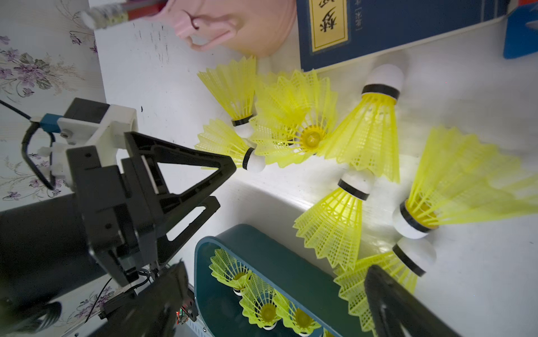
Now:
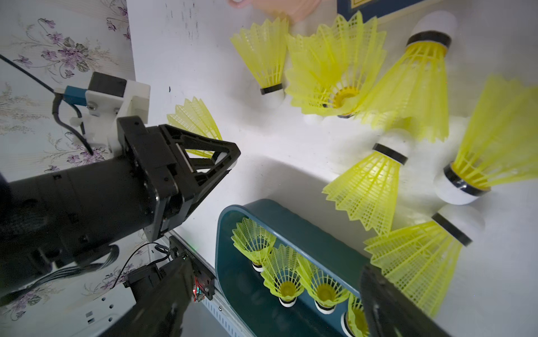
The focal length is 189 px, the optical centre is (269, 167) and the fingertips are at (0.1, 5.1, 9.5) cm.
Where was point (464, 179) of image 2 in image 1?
[415, 218]
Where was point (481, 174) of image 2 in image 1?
[429, 215]
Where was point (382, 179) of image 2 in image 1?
[346, 216]
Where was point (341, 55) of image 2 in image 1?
[303, 101]
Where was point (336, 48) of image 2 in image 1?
[297, 95]
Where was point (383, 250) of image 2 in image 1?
[350, 282]
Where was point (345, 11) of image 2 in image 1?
[307, 54]
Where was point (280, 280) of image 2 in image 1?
[261, 303]
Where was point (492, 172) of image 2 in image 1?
[437, 214]
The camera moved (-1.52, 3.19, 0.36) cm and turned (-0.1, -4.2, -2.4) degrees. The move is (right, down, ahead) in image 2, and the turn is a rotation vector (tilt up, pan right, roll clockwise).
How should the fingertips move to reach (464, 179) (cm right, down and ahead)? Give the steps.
Match in image 1: (415, 218)
Lens distortion: small
With the camera's turn undone = (415, 218) rotated by (0.1, 4.2, 2.4) degrees = (436, 228)
Shift in y = 228 - 179 = 49 px
Pixels from centre = 228 - 167 = 61 px
Depth = (focal length · move down - pixels from centre · move ahead) / shift = (189 · 3.19 - 61 · 0.36) / 49 = (602.91 - 21.96) / 49 = 580.95 / 49 = 11.9 cm
Right of the camera = (x - centre x) · depth / focal length = (464 - 269) · 11.9 / 189 = 12.3 cm
Down from the camera = (y - centre y) · depth / focal length = (179 - 167) · 11.9 / 189 = 0.8 cm
From the fingertips = (right, down, depth) - fingertips = (12.3, 0.8, 11.9) - (0.1, 5.1, 9.5) = (12.2, -4.3, 2.4) cm
Would the fingertips close on that exact spot? no
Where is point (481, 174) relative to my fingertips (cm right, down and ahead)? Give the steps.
Match in image 1: (429, 215)
Lens distortion: small
With the camera's turn undone = (429, 215) rotated by (0.1, 4.2, 2.4) degrees = (452, 225)
Shift in y = 225 - 174 = 51 px
Pixels from centre = 225 - 167 = 58 px
Depth = (focal length · move down - pixels from centre · move ahead) / shift = (189 · 3.19 - 58 · 0.36) / 51 = (602.91 - 20.88) / 51 = 582.03 / 51 = 11.4 cm
Right of the camera = (x - centre x) · depth / focal length = (481 - 269) · 11.4 / 189 = 12.8 cm
Down from the camera = (y - centre y) · depth / focal length = (174 - 167) · 11.4 / 189 = 0.4 cm
From the fingertips = (right, down, depth) - fingertips = (12.8, 0.4, 11.4) - (0.1, 5.1, 9.5) = (12.7, -4.7, 1.9) cm
Would the fingertips close on that exact spot? no
